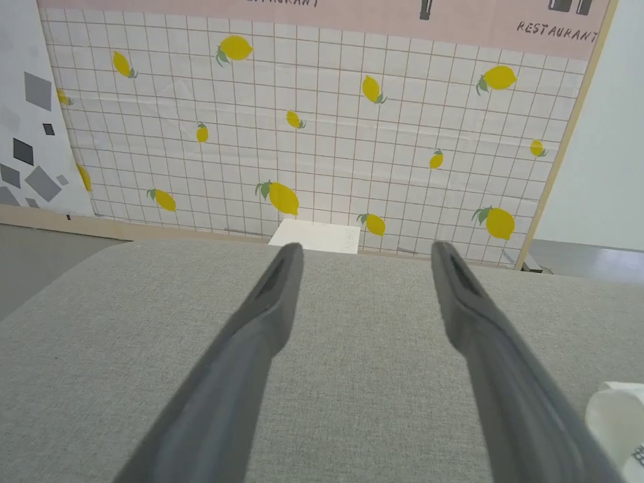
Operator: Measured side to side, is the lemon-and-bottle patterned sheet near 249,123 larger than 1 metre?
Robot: no
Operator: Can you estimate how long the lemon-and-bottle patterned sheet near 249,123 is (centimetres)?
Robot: 124.7
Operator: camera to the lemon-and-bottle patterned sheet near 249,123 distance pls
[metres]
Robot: 0.814
